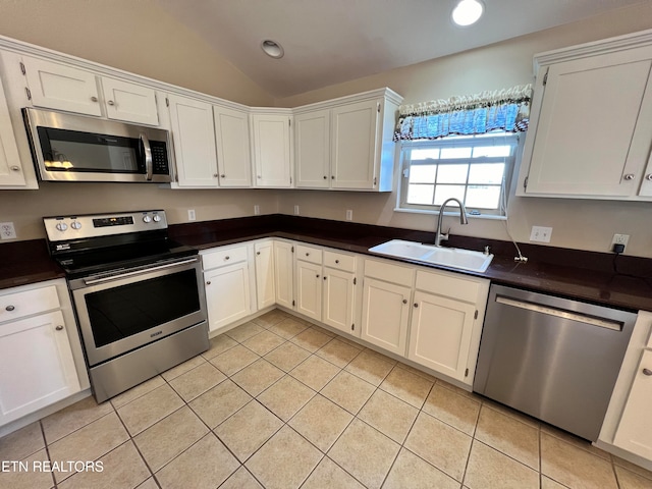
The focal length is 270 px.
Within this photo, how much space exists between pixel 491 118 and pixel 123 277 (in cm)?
276

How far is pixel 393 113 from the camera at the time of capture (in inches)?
92.4

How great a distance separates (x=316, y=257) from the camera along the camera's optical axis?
251 cm

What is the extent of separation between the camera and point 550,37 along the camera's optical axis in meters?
1.75

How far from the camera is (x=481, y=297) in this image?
1.70m

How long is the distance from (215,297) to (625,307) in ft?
8.86

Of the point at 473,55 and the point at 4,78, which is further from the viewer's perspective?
the point at 473,55

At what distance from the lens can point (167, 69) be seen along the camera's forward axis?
2.39 m

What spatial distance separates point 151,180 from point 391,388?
2.41 metres

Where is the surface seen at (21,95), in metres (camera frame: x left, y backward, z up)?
(1.78, -1.56, 0.87)

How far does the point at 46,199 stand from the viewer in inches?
76.0

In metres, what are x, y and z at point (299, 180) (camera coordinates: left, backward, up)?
(0.29, -2.90, 0.69)

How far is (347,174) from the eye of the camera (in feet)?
8.25

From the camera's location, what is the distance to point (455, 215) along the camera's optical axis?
2266 mm

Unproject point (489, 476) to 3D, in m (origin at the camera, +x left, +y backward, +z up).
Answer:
(-0.84, -1.38, -1.20)

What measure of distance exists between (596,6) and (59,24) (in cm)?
346

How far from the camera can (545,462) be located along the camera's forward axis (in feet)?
4.76

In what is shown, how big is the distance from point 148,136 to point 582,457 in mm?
3443

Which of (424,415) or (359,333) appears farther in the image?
(359,333)

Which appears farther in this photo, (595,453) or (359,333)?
(359,333)

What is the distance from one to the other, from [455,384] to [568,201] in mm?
1515
